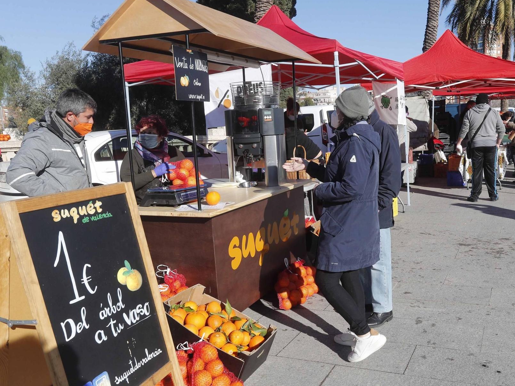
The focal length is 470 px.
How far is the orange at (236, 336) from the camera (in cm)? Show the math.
Opposite edges: (236, 329), (236, 345)
True size ~ 10.6 cm
Size in pixels = 345 - 329 = 16 px
Depth = focal length * true size / size in pixels = 470 * 10.6 / 16 = 311.4 cm
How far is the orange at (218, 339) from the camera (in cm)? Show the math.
Opposite edges: (208, 340), (226, 340)
True size ~ 11.8 cm
Size in pixels = 226 - 208 = 18 px
Depth = focal length * true size / size in pixels = 470 * 11.8 / 18 = 308.1 cm
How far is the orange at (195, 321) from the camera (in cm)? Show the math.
Opposite edges: (186, 315), (205, 323)
True size ~ 13.6 cm
Size in pixels = sqrt((205 - 186)**2 + (323 - 315)**2) = 21 px
Depth = focal length * true size / size in pixels = 470 * 13.6 / 21 = 304.4 cm
